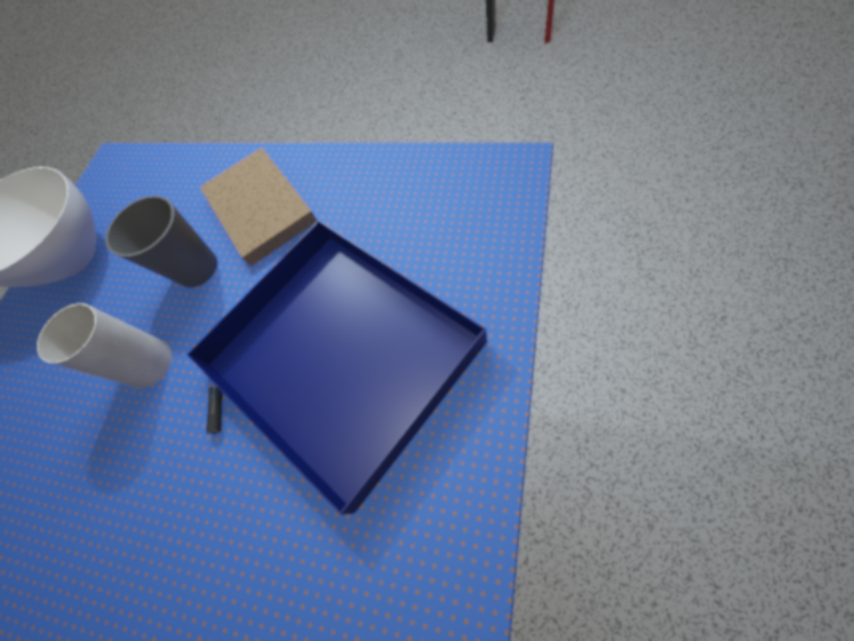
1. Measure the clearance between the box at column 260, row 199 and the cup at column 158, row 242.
3 centimetres
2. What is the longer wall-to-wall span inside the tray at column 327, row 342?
24 centimetres
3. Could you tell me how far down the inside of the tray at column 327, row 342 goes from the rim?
4 centimetres
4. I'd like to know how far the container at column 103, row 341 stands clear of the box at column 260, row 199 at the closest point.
14 centimetres
